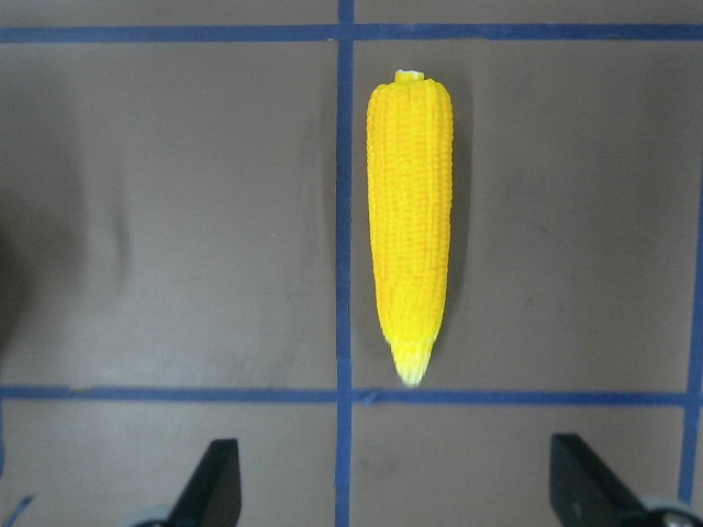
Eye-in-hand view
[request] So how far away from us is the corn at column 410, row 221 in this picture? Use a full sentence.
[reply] The distance from the camera to the corn at column 410, row 221 is 0.287 m.
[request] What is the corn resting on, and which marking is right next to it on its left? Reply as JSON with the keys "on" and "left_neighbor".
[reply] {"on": "grey surface", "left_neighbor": "blue line"}
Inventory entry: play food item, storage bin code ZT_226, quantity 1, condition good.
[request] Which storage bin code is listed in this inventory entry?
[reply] ZT_226
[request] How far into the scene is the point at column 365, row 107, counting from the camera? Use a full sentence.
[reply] Judging by eye, the point at column 365, row 107 is 0.324 m from the camera.
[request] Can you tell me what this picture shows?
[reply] A yellow toy-like ear of corn lies on a grey surface marked with a grid of blue lines, with two dark gripper fingers visible at the bottom edge.
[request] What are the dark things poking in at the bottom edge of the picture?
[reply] They look like the fingers of a gripper.
